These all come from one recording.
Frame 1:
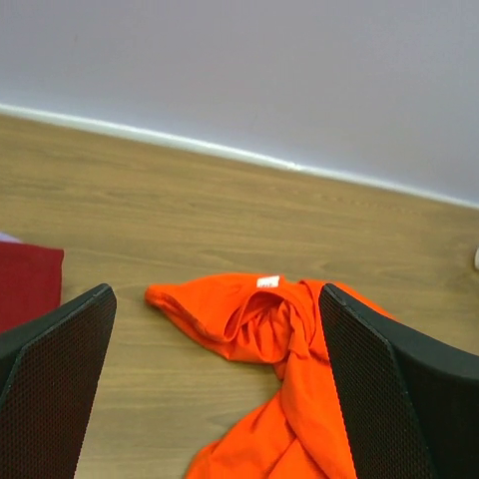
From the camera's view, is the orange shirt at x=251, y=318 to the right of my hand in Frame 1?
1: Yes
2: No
1
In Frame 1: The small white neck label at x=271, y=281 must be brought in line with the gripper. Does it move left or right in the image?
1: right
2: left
2
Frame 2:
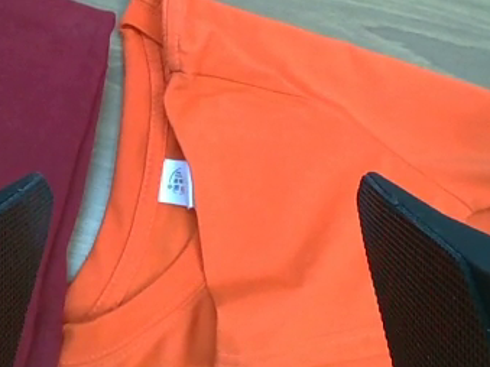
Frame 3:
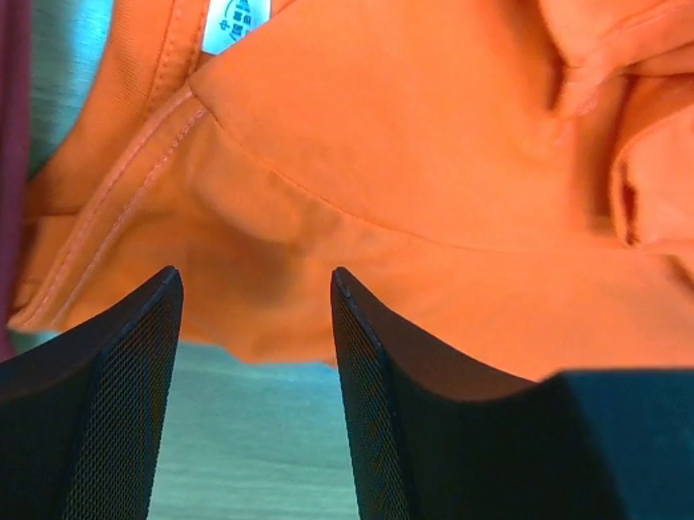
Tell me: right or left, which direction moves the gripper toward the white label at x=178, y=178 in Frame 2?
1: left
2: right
1
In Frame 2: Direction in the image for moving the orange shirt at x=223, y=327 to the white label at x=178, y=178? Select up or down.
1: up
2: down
1
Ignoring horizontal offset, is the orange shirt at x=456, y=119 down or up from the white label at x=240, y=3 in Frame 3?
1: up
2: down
2
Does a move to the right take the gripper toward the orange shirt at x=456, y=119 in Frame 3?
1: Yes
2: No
1
